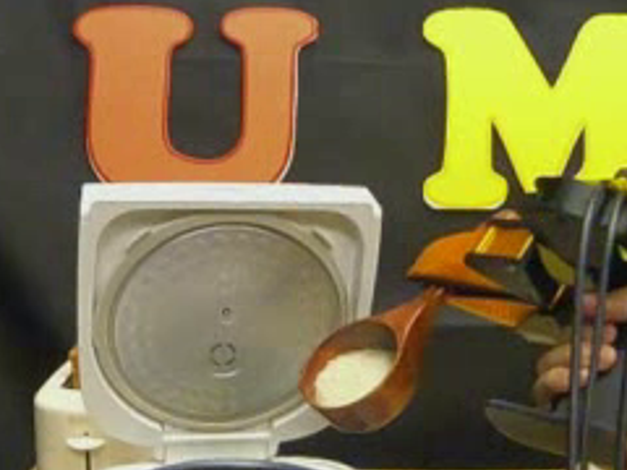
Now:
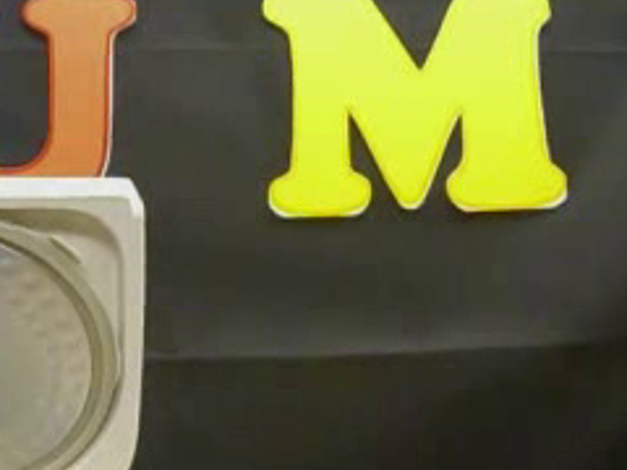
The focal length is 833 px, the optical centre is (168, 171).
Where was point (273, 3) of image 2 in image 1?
[431, 26]
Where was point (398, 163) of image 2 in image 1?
[530, 166]
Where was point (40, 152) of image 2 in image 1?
[234, 147]
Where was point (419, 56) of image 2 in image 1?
[552, 75]
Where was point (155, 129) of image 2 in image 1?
[331, 130]
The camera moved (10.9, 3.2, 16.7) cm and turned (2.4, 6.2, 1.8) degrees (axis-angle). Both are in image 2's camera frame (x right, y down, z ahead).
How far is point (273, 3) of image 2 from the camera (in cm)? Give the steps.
Same point in image 1: (431, 26)
Lens distortion: too large to triangulate
Estimated depth ≈ 87.2 cm
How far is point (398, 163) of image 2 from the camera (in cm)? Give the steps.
Same point in image 1: (530, 166)
Lens distortion: too large to triangulate
Estimated depth ≈ 85.8 cm
